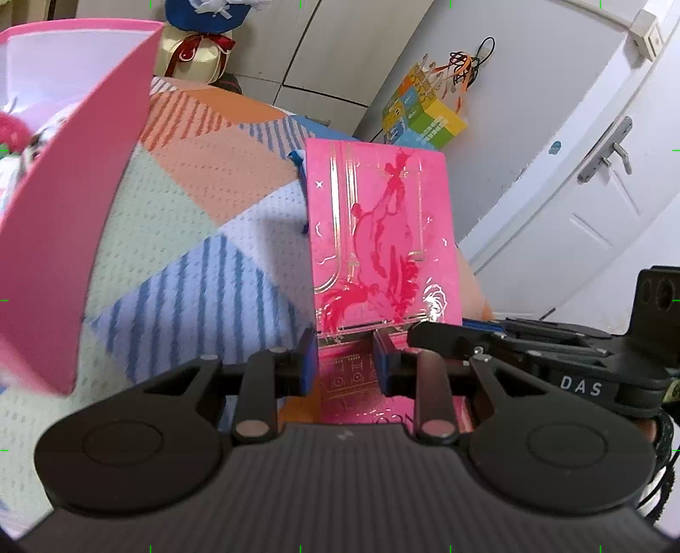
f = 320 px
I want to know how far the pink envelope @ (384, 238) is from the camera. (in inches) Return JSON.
{"result_in": 6.6}
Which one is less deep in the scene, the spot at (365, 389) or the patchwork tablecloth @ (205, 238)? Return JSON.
{"result": "spot at (365, 389)"}
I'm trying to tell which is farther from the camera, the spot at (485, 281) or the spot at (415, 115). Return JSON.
{"result": "spot at (485, 281)"}
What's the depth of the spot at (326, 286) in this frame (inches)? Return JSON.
{"result_in": 6.2}
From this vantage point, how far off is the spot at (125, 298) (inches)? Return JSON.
{"result_in": 6.4}
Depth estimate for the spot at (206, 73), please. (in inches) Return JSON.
{"result_in": 23.3}
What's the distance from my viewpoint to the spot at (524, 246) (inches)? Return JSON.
{"result_in": 30.7}
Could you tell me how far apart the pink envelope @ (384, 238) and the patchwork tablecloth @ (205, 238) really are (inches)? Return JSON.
{"result_in": 5.3}
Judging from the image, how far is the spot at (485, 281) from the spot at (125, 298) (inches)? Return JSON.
{"result_in": 36.2}
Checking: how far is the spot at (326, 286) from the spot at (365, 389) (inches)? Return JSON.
{"result_in": 2.3}
